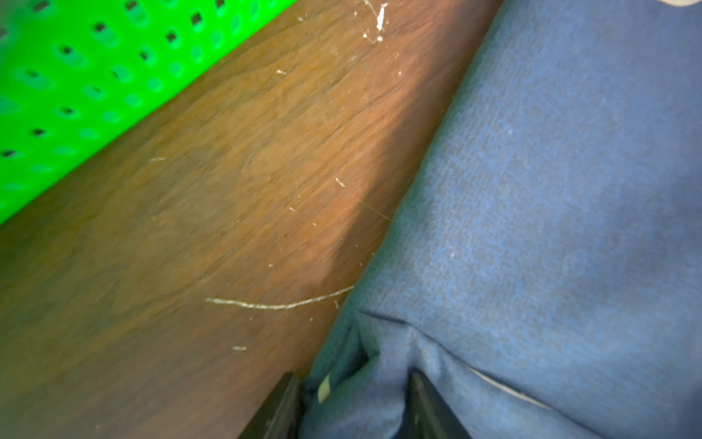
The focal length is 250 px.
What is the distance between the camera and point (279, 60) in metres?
0.10

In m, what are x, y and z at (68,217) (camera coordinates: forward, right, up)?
(0.086, -0.099, 0.004)

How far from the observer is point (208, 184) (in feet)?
0.30

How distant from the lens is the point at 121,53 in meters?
0.07

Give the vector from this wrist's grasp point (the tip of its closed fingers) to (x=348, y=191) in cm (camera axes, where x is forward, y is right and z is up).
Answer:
(0.6, -0.1, 6.4)

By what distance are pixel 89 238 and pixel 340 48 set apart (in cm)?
11.6

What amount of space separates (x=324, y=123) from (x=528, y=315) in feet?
0.34

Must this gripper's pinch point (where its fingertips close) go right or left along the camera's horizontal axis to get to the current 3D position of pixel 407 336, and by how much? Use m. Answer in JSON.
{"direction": "right", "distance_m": 0.020}

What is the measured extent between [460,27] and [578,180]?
0.258ft

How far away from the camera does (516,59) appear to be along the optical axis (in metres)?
0.09

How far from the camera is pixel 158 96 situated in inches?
3.44

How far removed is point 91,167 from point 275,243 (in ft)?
0.23

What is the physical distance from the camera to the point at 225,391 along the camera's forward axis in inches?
3.60

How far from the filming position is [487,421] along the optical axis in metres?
0.09

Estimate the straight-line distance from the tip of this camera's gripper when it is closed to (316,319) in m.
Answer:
0.02

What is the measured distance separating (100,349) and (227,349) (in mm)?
42

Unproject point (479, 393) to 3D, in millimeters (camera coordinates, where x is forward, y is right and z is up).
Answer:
(90, 47, -56)

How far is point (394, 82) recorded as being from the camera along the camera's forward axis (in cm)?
10.6

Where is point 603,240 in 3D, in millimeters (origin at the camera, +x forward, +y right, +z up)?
(94, 97, -4)

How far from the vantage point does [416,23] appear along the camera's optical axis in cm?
10.8

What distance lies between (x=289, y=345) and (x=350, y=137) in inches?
3.22
